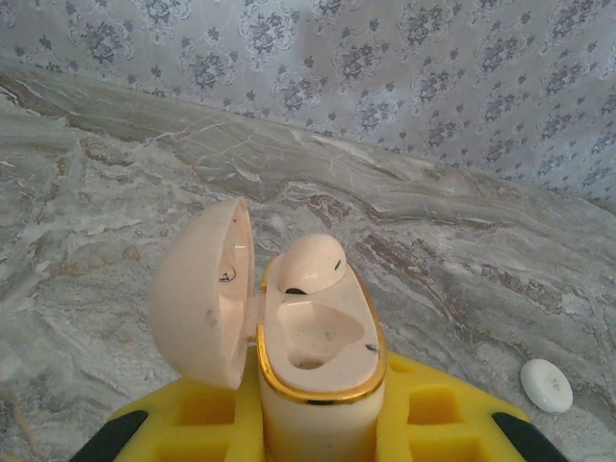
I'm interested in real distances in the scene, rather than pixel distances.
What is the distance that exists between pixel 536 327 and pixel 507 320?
0.132ft

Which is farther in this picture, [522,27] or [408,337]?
[522,27]

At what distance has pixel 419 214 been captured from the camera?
0.48 m

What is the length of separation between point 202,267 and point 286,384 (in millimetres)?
23

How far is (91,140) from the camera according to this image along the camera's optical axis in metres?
0.37

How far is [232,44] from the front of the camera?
431 millimetres

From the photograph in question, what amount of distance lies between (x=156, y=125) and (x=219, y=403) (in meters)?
0.40

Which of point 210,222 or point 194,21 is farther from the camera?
point 194,21

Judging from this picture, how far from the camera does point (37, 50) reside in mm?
416

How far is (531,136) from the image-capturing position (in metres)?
0.57

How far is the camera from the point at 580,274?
0.52 meters

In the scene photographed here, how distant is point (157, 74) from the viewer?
44.8cm

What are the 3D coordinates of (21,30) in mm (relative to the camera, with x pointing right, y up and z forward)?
(-309, 218, 406)

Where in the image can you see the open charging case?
(321,342)

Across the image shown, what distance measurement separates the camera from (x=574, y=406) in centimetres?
37.0

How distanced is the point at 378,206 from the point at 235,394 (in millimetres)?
407

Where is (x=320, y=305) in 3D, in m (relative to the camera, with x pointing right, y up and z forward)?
(0.003, -0.014, 0.072)

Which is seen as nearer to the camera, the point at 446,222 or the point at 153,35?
the point at 153,35
